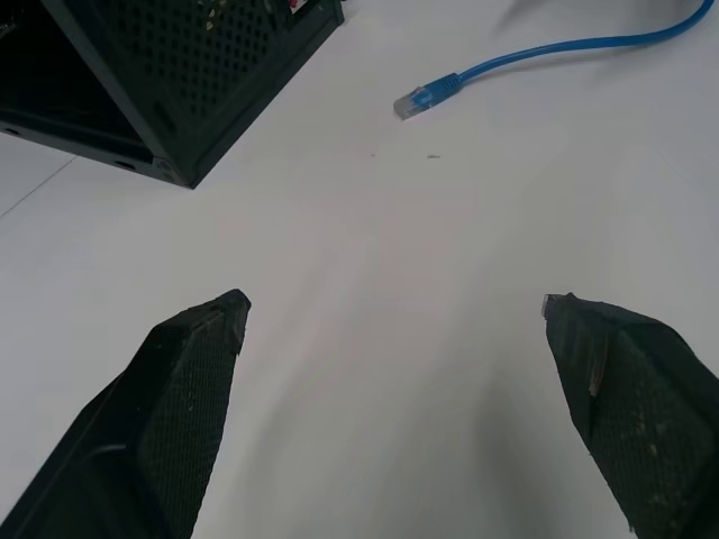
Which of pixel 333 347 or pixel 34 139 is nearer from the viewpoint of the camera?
pixel 333 347

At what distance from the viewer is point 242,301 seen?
10.1cm

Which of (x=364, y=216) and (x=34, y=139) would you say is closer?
(x=364, y=216)

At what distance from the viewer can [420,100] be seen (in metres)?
0.25

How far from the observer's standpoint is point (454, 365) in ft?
0.54

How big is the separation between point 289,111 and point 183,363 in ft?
0.78

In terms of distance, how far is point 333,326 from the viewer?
7.33 inches

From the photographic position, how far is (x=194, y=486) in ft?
0.24

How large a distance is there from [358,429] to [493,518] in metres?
0.05

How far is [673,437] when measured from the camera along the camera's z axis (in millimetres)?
61

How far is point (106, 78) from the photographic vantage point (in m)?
0.19

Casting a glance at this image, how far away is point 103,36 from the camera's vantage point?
0.18 meters

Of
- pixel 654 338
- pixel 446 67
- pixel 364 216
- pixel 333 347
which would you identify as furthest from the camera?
pixel 446 67

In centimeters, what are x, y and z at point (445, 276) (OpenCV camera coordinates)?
(3.6, 0.2, 19.0)

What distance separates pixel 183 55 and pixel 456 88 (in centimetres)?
14.8

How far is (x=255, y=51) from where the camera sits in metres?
0.26

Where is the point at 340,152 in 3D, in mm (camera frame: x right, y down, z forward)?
(-11, -67, 248)

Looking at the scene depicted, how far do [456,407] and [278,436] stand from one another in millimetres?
65

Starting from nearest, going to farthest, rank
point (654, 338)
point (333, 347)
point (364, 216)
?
point (654, 338)
point (333, 347)
point (364, 216)

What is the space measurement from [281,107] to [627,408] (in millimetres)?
262

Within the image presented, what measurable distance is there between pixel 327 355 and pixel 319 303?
2.5 centimetres

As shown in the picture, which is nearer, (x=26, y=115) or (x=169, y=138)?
(x=169, y=138)

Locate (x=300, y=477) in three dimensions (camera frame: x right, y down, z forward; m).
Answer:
(-0.021, 0.071, 0.150)
